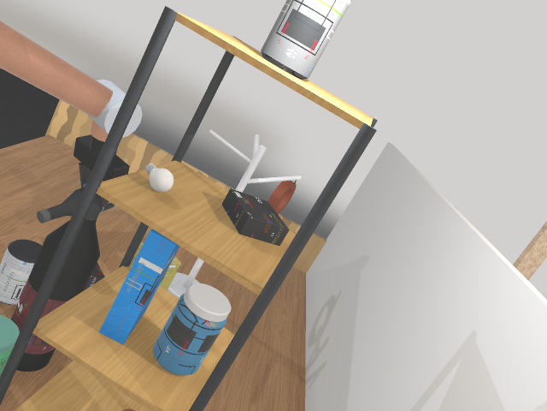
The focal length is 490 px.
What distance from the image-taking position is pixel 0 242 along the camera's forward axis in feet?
3.597

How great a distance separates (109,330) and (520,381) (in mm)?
518

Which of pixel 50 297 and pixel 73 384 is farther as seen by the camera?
pixel 73 384

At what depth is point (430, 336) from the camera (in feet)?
2.561

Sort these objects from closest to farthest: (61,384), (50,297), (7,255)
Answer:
(50,297), (61,384), (7,255)

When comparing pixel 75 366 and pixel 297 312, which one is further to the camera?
pixel 297 312

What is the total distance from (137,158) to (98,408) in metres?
1.073

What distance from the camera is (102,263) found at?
4.026 ft

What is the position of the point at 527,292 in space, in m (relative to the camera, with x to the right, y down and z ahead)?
(0.320, 0.109, 0.617)

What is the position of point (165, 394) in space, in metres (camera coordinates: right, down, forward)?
(-0.141, 0.246, 0.639)

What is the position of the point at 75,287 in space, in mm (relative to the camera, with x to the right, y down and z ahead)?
(-321, 132, 795)

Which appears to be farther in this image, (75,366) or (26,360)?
(75,366)

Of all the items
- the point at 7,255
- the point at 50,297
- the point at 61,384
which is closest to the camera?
the point at 50,297

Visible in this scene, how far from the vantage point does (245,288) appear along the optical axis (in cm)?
149.5

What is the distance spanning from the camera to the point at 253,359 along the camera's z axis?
1199mm

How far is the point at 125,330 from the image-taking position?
0.671 metres

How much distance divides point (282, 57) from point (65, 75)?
1.956ft

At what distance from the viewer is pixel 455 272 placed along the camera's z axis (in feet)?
2.654

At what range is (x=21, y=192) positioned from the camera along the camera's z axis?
1326 mm

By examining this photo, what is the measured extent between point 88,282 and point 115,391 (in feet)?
0.841

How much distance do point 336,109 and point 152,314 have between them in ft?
1.523

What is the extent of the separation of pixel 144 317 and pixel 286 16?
483 millimetres

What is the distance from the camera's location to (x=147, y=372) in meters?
0.656
